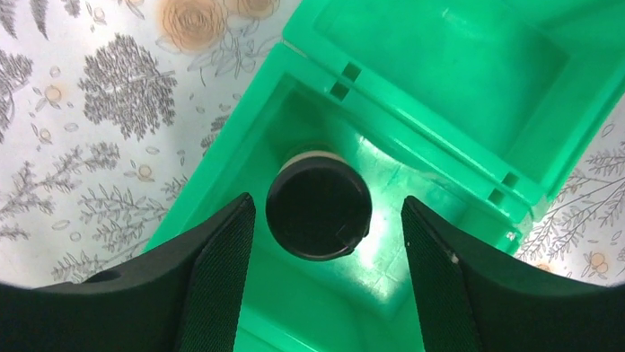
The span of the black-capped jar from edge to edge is 4cm.
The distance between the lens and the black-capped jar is 15cm.
